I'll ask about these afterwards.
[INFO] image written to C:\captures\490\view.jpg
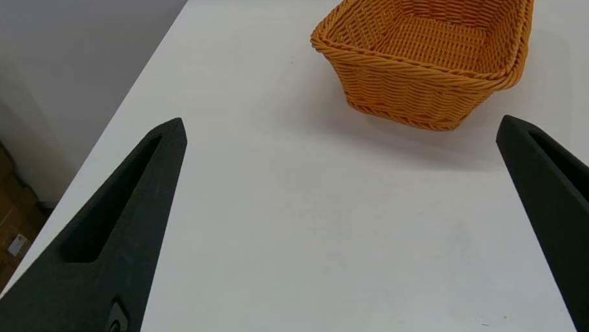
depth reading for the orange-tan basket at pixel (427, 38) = 54.1 cm
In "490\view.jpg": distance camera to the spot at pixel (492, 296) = 30.3 cm
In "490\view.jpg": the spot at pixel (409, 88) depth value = 38.3 cm
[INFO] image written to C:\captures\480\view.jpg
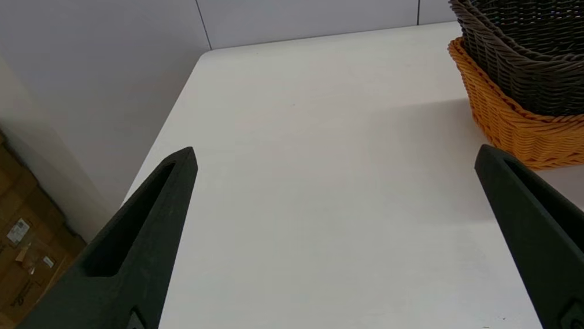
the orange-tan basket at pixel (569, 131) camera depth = 31.5 cm
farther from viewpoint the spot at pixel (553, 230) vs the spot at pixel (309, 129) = the spot at pixel (309, 129)
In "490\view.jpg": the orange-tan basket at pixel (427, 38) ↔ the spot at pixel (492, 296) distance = 35.9 cm
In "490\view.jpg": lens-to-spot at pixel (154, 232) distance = 9.6 cm
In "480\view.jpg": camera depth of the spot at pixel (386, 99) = 51.0 cm
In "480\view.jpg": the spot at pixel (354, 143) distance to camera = 45.1 cm
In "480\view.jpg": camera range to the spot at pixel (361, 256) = 33.4 cm
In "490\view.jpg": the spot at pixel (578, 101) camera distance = 45.2 cm
